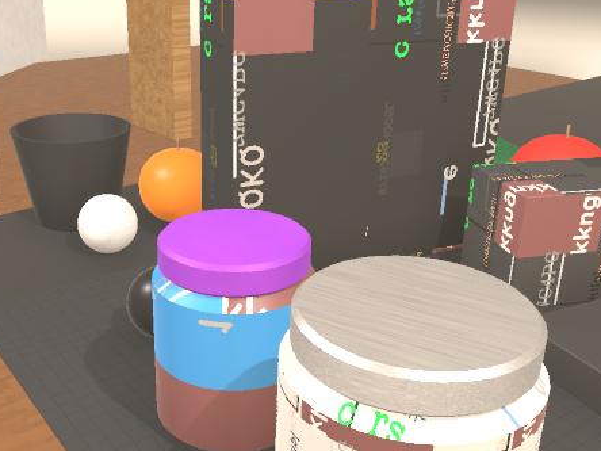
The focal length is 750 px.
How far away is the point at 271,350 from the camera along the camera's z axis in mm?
325

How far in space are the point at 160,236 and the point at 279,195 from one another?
158 mm

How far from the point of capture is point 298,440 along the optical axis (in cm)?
23.3

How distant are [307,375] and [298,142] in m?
0.265

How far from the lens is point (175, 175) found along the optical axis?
573 mm

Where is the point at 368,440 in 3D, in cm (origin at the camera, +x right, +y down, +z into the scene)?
(1.9, 6.1, 21.3)

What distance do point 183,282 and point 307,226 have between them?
0.196 m

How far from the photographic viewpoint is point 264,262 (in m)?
0.314

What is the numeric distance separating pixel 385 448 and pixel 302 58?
295mm

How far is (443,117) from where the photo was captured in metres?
0.525

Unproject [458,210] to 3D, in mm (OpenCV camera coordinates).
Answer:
(116, -11, 562)

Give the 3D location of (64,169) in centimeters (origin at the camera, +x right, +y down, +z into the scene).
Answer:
(-17.5, -4.1, 55.2)

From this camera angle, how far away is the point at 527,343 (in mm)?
223

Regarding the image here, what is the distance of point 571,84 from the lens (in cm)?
119.4

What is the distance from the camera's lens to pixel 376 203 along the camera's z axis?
524 millimetres

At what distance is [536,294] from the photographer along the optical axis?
490 mm
